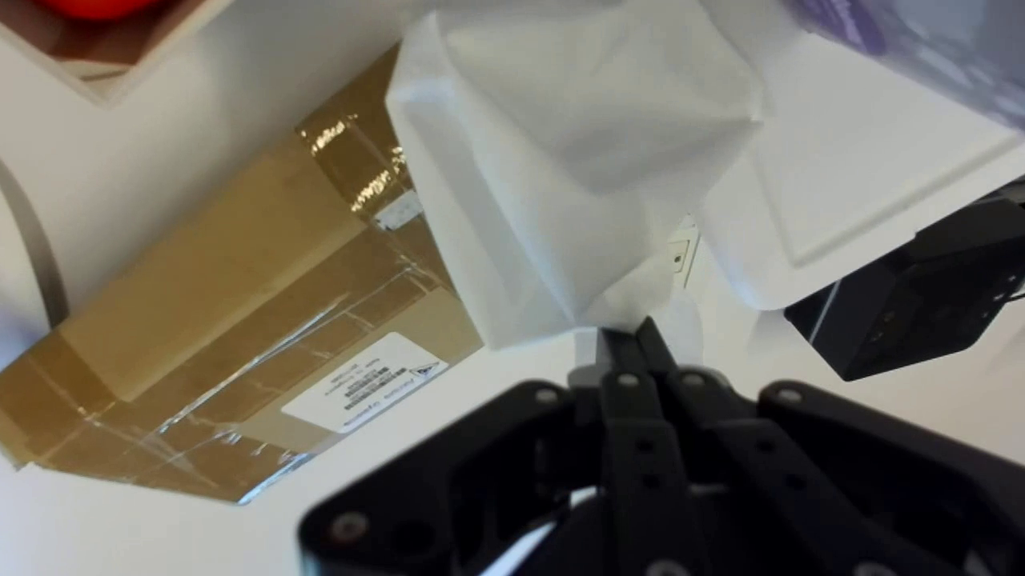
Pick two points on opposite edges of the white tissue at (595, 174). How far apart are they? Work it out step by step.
Real size ≈ 8.4 cm
Endpoints: (412, 174), (721, 174)
Size in pixels = 721 - 412 = 309 px
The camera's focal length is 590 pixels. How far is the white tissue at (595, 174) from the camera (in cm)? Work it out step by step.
Depth = focal length * real size / size in pixels = 590 * 8.4 / 309 = 16.0 cm
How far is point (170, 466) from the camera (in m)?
0.298
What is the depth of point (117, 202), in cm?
26.0
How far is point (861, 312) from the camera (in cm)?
39.5
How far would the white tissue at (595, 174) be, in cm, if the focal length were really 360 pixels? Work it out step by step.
Depth = focal length * real size / size in pixels = 360 * 8.4 / 309 = 9.8 cm
